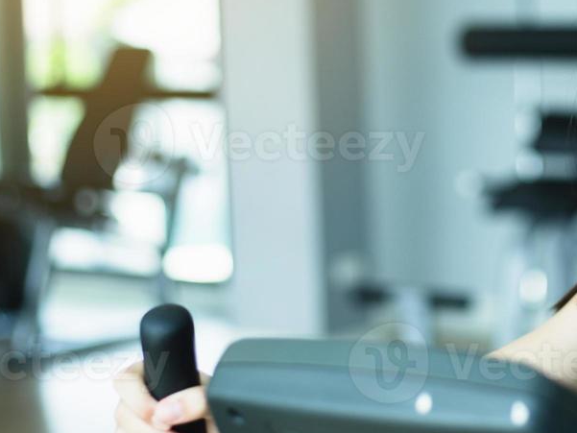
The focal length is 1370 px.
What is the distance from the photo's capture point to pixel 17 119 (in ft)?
13.0

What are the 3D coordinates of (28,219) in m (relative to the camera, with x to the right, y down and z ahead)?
(-0.77, 0.01, 4.20)

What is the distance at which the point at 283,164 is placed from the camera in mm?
4312

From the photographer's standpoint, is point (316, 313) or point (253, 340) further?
point (316, 313)

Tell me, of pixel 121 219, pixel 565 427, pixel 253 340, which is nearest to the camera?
pixel 565 427

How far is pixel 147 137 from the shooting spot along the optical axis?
4.18m

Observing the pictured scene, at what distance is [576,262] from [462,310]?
1.51 ft

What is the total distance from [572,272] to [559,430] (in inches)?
131

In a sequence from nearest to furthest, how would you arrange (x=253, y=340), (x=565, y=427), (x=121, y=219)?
(x=565, y=427)
(x=253, y=340)
(x=121, y=219)

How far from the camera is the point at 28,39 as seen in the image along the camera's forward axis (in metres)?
3.82

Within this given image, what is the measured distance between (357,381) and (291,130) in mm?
3624

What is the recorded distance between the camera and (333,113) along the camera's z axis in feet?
14.5

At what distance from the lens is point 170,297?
4439mm

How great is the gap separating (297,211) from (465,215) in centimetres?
63

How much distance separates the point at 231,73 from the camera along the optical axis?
14.2ft

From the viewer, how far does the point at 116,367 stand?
4.31 metres

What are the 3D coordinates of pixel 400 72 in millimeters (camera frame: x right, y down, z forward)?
(378, -487, 4612)

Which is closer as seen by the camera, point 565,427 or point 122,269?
point 565,427

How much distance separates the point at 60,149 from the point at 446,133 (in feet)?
4.27

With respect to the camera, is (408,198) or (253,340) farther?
(408,198)

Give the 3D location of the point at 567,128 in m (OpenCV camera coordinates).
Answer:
(0.75, -0.24, 3.61)

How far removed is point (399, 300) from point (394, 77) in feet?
2.59

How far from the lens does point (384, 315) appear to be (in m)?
4.61
